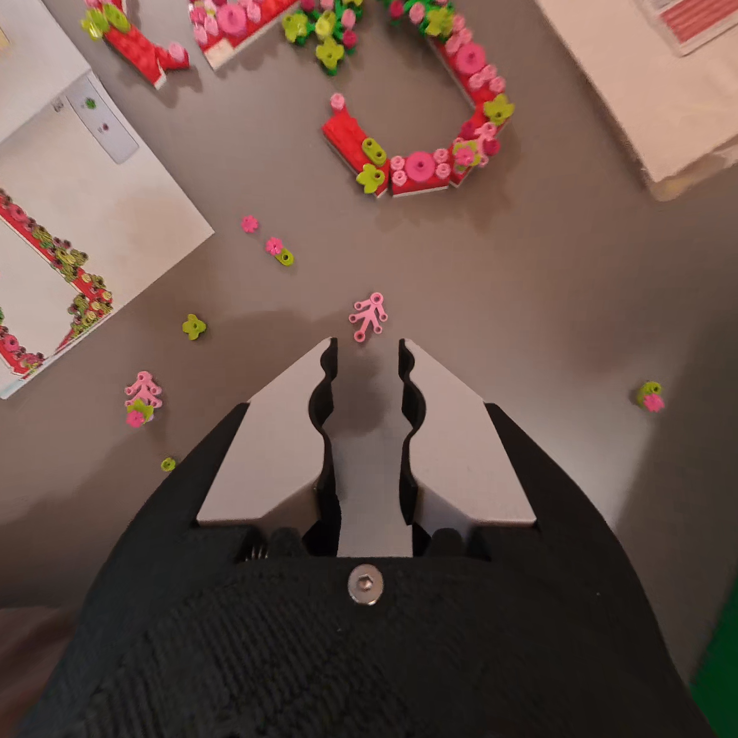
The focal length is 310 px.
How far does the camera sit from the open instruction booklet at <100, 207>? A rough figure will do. Roughly 0.19 meters.
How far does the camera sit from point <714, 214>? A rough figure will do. Roughly 0.18 meters.
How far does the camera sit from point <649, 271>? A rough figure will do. Roughly 0.18 meters.
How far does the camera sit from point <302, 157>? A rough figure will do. Roughly 0.19 meters.
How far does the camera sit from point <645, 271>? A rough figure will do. Roughly 0.18 meters.
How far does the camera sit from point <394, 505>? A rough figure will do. Roughly 0.19 meters.
